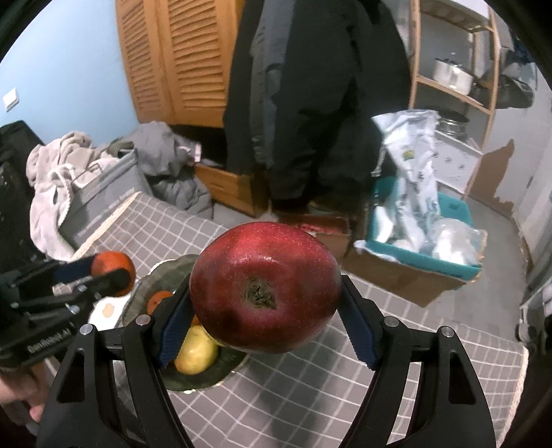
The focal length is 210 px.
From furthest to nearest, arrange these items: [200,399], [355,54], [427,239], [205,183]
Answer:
[205,183], [427,239], [355,54], [200,399]

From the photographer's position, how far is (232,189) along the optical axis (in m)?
0.900

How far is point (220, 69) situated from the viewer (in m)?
0.536

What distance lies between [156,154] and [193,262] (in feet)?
1.794

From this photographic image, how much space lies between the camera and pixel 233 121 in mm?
571

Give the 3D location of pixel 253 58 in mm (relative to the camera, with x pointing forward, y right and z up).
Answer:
(420, -52, 416)

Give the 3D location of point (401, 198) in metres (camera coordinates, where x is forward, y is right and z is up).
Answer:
(0.464, 0.313, 0.062)

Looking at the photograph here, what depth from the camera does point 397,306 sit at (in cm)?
30.5

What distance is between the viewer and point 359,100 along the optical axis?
16.48 inches

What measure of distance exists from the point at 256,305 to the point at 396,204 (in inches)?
20.18

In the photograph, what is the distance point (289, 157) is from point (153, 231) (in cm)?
38.1

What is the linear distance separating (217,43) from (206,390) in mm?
847

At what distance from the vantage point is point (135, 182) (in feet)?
1.767

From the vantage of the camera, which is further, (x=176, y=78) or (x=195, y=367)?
(x=176, y=78)

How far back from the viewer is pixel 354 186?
22.66 inches

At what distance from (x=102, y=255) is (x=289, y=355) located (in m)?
0.267

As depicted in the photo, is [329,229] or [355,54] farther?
[329,229]

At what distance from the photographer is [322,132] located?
48.4cm

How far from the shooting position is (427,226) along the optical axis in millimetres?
446

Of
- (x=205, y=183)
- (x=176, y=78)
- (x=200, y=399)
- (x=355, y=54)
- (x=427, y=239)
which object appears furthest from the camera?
(x=205, y=183)

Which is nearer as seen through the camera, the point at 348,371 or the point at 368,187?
the point at 348,371

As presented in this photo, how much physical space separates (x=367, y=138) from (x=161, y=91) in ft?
2.751

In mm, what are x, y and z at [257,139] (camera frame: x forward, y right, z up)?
(567, -52, 238)
